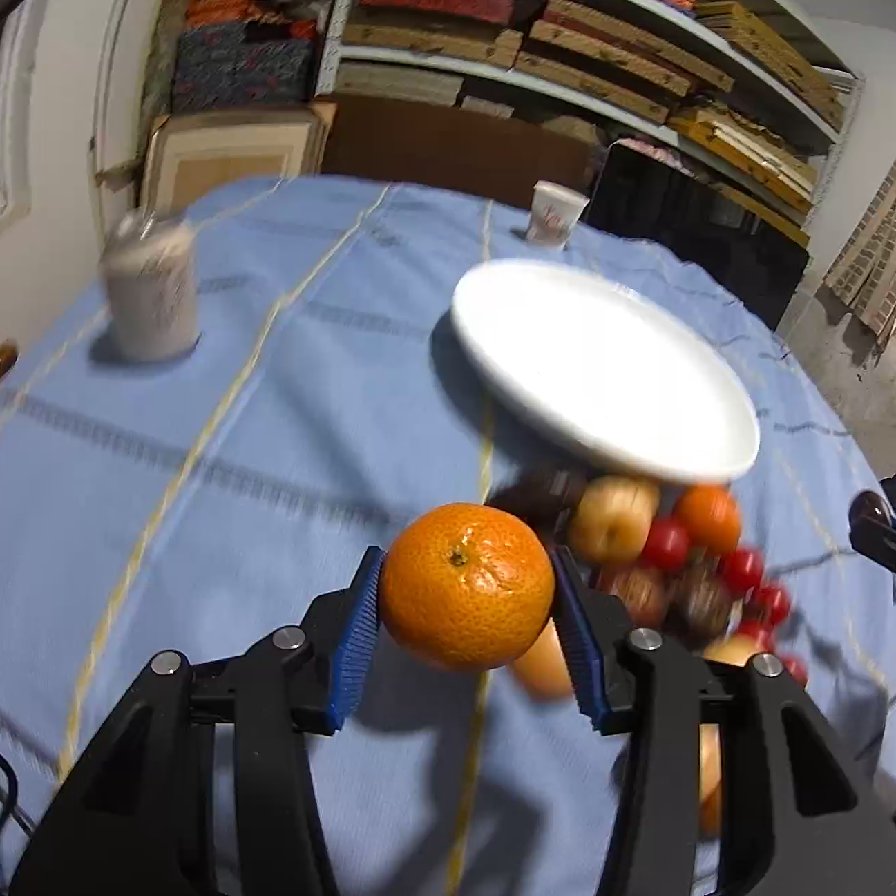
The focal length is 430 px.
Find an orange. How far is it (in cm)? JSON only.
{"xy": [468, 586], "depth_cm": 9.5}
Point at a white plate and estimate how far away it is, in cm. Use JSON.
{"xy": [602, 371], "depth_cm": 31.3}
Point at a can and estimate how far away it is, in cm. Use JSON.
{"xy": [150, 289], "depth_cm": 17.7}
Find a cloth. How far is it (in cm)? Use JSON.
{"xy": [195, 427], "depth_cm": 19.4}
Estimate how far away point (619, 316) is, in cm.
37.2
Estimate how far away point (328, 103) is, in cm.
90.4
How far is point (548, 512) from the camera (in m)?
0.179
